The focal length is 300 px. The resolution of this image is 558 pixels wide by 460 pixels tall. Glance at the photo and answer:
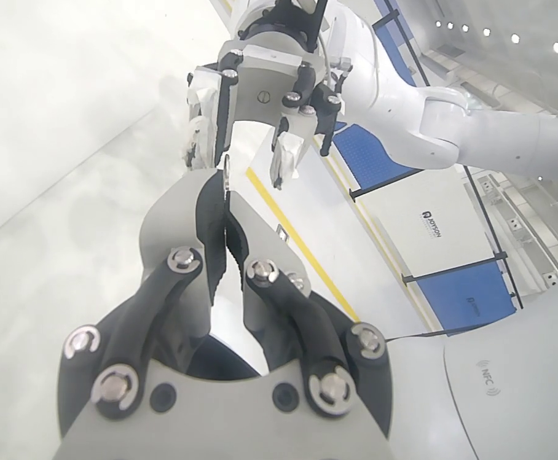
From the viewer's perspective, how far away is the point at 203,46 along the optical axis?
1.573 feet

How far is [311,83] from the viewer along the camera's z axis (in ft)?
0.598

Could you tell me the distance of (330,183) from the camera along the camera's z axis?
335.8 cm

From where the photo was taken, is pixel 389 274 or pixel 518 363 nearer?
pixel 518 363

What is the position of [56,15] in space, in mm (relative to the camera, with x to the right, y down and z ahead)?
(-216, -210, 229)

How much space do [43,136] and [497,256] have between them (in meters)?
4.577

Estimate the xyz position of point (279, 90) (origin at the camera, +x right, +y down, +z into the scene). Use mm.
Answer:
(1, -95, 195)

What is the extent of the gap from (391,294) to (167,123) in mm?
3730

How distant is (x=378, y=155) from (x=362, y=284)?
1.400 m

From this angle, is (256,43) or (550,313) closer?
(256,43)

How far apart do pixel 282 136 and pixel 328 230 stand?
2590mm

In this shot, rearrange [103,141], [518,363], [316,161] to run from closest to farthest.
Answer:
[103,141] → [518,363] → [316,161]

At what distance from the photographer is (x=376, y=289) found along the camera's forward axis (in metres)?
3.247

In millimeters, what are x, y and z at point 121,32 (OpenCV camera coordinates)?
(-188, -238, 303)

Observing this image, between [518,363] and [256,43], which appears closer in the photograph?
[256,43]

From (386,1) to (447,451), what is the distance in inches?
123.34

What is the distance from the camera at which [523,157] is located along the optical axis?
43.0 centimetres

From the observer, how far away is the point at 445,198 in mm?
3525

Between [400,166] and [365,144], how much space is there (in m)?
0.471

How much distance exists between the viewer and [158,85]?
0.339 metres

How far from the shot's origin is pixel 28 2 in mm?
205

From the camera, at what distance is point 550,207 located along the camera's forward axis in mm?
4959

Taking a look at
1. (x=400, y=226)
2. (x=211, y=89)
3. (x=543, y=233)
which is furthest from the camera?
(x=543, y=233)
